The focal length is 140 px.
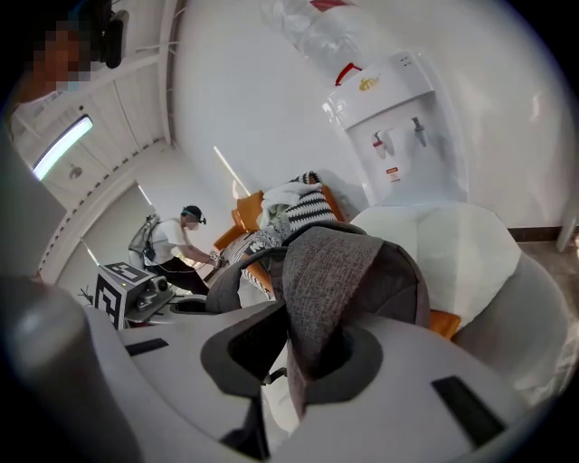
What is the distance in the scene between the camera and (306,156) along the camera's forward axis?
0.775 metres

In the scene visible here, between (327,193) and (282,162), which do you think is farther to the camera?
(282,162)

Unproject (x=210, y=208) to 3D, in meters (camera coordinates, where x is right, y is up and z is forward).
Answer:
(-1.593, 0.468, 2.357)

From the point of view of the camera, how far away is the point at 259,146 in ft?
3.057

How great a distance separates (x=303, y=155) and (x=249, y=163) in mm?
617

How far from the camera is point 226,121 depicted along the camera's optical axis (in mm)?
922

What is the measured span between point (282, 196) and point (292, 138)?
0.393 meters

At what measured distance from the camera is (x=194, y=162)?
1918 millimetres

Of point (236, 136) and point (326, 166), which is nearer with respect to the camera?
point (326, 166)

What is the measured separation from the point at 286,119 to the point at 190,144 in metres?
1.938

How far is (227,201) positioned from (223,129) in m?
1.258

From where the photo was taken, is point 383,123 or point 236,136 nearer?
point 383,123

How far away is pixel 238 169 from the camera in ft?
4.313

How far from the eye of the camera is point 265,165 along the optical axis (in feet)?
3.408

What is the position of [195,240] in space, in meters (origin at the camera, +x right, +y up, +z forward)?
(-1.806, -0.136, 2.208)

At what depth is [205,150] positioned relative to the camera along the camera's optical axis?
1.447 metres

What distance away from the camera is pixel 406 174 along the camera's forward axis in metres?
0.289

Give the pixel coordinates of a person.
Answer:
(172, 243)
